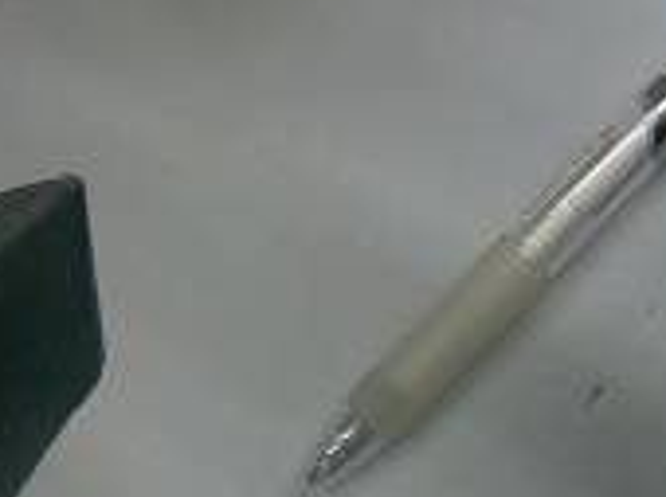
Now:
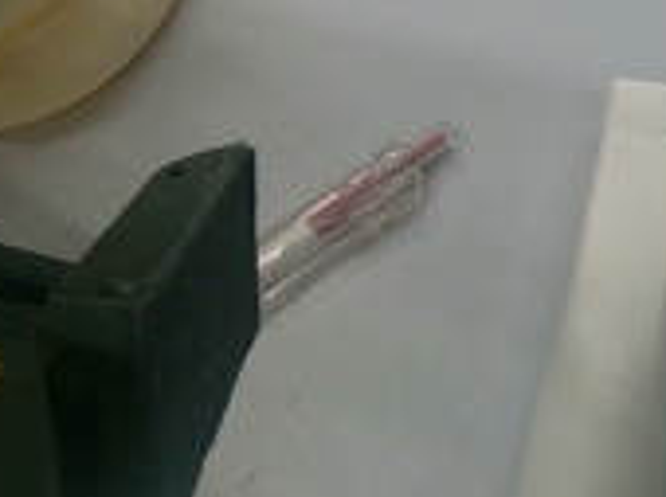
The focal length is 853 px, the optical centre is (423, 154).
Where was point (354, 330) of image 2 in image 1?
out of view
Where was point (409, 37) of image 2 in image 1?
out of view
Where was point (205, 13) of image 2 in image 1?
out of view
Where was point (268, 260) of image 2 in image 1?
[613, 138]
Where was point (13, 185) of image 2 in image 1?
[270, 7]
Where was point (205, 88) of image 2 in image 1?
out of view
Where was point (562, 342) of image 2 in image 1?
out of view
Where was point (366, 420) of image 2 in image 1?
out of view
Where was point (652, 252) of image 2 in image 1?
out of view
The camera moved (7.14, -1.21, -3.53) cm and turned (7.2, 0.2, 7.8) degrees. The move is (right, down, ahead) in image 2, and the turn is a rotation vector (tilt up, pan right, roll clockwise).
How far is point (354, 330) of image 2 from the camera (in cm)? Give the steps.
In image 1: out of view, so can't triangulate
Depth ≈ 18.4 cm
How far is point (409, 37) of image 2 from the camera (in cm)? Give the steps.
In image 1: out of view, so can't triangulate
Depth ≈ 21.6 cm
